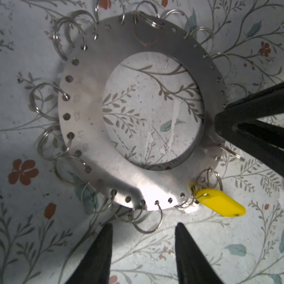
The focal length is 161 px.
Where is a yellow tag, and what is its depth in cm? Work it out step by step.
Position in the image: (220, 202)
Endpoints: (199, 190), (242, 215)
Span in pixels = √((242 - 199)² + (215 - 190)²) = 50 px
True span ≈ 4.2 cm
Distance = focal length · true span / span in pixels = 161 · 4.2 / 50 = 13.5 cm
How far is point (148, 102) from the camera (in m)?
0.130
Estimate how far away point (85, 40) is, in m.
0.115
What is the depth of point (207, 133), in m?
0.143
